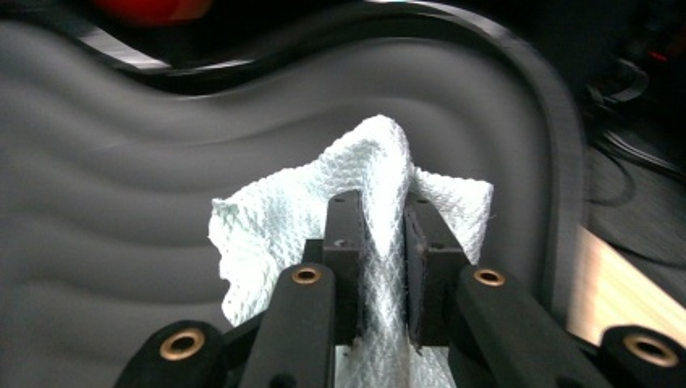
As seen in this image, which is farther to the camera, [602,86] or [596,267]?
[602,86]

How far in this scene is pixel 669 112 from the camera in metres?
1.330

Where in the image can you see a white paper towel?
[308,210]

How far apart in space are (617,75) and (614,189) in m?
0.426

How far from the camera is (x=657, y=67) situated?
1315 mm

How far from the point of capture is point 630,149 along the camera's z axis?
1.425 metres

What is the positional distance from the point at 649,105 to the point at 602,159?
27.4cm

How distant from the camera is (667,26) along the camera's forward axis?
4.022 ft

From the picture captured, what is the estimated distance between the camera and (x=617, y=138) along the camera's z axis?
1.457 meters

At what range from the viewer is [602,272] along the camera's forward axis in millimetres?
318

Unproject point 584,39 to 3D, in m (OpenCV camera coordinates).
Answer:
(0.689, -0.439, 0.991)

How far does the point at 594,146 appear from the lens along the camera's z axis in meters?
1.448

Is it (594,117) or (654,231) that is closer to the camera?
(654,231)

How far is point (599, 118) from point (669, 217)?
418mm

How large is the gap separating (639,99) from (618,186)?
350 millimetres

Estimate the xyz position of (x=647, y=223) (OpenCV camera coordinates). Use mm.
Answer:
(1041, 102, 1189)

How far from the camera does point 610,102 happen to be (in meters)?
1.288

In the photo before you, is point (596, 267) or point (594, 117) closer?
point (596, 267)
